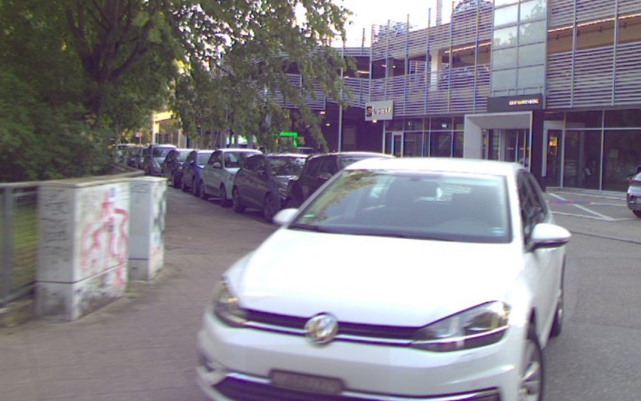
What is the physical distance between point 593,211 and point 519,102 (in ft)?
35.9

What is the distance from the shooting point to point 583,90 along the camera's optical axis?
91.6ft

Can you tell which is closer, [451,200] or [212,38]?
[451,200]

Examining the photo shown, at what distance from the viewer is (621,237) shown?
1501 cm

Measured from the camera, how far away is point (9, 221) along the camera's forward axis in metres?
5.91

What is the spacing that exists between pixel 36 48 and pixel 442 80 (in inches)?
969

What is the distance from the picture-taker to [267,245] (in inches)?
166

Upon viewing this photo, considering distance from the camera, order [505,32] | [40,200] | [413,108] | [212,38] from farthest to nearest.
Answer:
[413,108] > [505,32] > [212,38] > [40,200]

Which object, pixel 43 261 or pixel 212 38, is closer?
pixel 43 261

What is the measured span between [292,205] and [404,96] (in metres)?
35.6

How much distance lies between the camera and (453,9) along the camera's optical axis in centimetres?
3555

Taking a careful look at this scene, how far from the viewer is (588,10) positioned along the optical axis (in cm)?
2897

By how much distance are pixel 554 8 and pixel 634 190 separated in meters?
12.2

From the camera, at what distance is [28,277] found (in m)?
6.13

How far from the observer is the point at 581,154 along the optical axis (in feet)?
99.9

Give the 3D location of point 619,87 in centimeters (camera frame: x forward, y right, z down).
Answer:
(2633, 1078, -393)

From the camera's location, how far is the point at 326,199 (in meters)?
5.20

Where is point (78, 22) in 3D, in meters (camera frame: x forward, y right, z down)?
(17.64, -5.68, -4.04)

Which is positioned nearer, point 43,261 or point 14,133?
point 43,261

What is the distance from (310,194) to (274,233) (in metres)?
0.60

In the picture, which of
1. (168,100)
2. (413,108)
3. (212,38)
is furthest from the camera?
(413,108)

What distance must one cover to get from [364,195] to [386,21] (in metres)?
36.1

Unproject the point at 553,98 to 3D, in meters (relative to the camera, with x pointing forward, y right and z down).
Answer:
(30.60, 9.71, -4.10)
